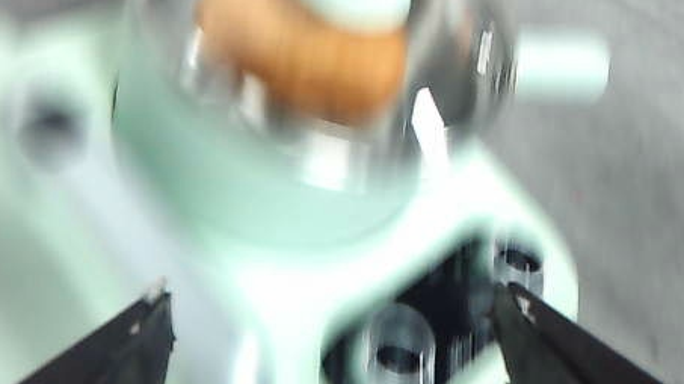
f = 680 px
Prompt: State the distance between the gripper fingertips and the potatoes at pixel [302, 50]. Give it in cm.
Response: 15.6 cm

